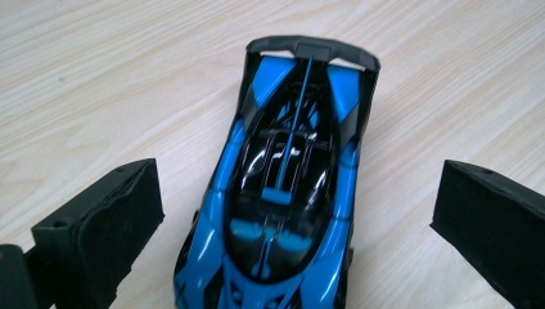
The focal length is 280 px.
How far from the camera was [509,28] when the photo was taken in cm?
19.0

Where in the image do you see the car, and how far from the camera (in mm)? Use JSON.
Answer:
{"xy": [289, 193], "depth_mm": 117}

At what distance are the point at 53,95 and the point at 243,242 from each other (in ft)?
0.548

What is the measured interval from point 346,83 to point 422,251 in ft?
0.287

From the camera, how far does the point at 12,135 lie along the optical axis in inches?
6.67

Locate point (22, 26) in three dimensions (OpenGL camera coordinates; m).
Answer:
(-0.191, 0.098, -0.212)

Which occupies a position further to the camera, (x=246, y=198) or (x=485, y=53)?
(x=485, y=53)

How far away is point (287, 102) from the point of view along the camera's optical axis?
0.134 meters

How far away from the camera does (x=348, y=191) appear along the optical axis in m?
0.117

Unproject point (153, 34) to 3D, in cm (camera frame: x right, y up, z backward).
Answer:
(-8.7, 8.8, -20.2)

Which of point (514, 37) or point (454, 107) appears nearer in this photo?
point (454, 107)

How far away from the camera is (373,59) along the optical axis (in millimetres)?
138

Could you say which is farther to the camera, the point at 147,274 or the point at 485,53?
the point at 485,53

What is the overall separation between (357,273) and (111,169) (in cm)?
14.1

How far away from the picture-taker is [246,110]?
13.3cm

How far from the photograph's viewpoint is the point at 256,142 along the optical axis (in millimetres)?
127

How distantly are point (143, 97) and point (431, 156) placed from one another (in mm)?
175

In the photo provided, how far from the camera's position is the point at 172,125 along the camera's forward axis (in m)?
0.167
